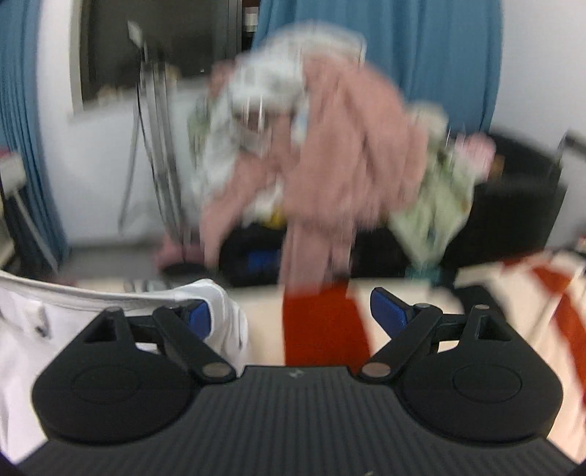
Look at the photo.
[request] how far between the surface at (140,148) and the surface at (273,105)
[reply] 87.3 centimetres
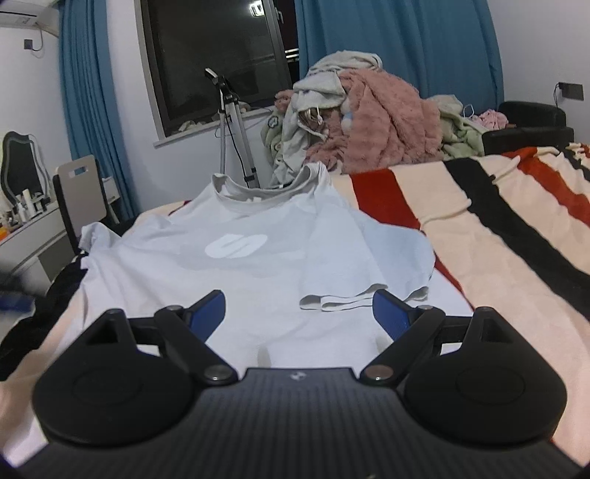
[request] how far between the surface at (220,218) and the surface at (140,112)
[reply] 160.3 centimetres
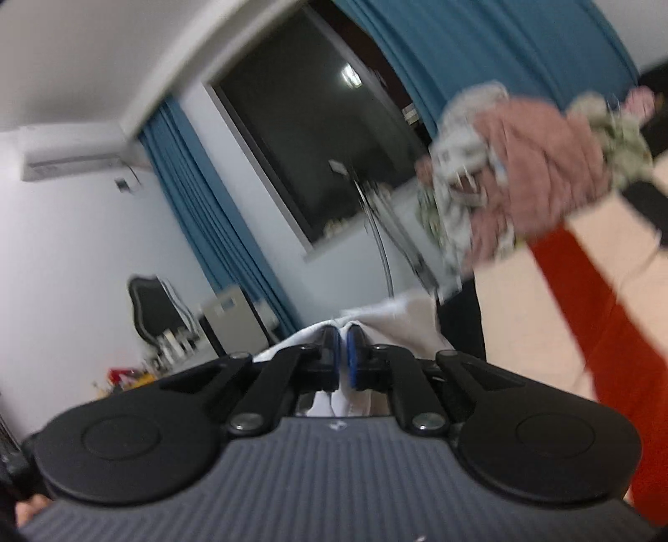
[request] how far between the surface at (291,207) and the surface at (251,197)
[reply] 28.2 centimetres
